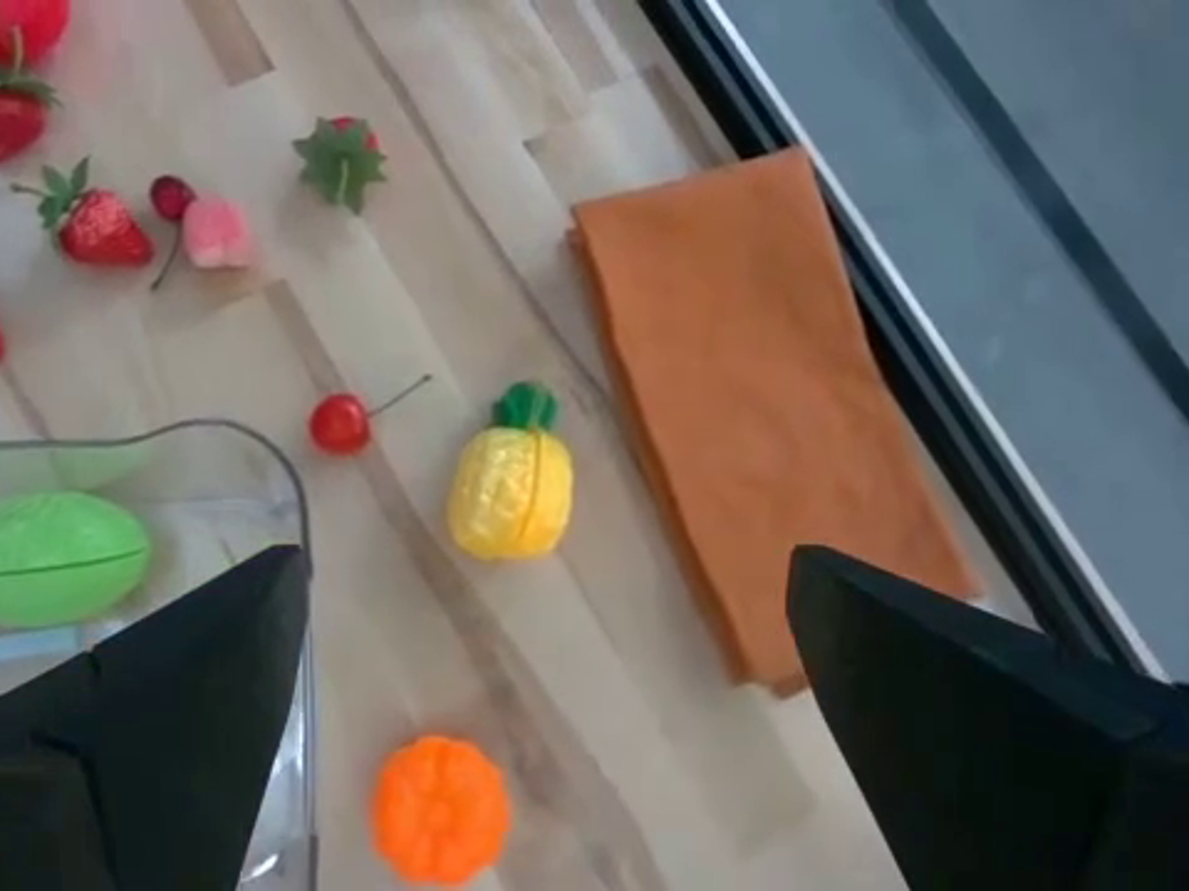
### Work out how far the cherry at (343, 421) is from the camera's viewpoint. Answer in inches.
13.1 inches

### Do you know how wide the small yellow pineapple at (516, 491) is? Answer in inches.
1.8 inches

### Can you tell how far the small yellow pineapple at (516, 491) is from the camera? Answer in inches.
12.3 inches

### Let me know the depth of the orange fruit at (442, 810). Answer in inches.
11.5 inches

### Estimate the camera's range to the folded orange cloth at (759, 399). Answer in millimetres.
370 millimetres

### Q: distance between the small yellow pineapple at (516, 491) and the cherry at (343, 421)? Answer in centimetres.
7.9 centimetres

